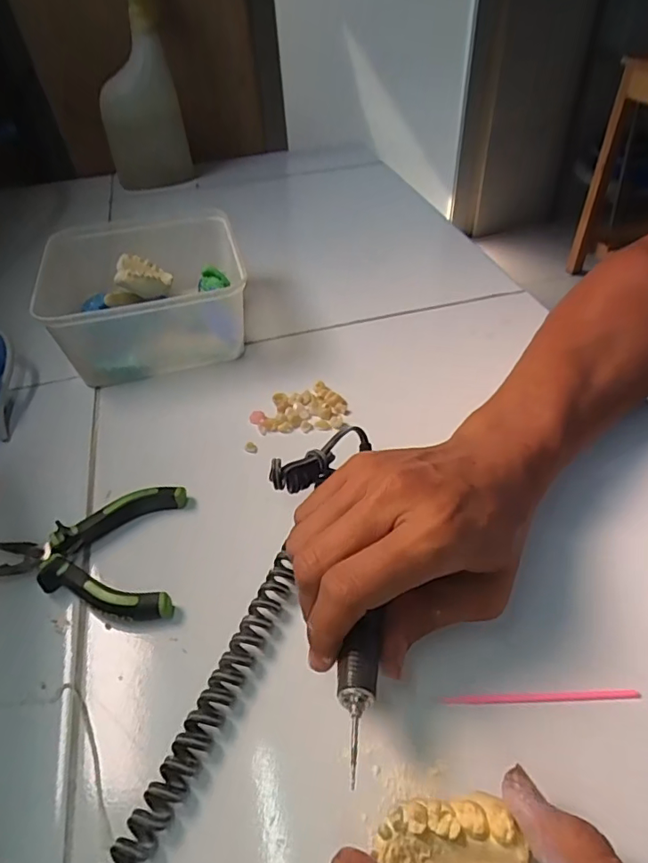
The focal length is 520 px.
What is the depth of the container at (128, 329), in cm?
47.4
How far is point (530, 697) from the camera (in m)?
0.24
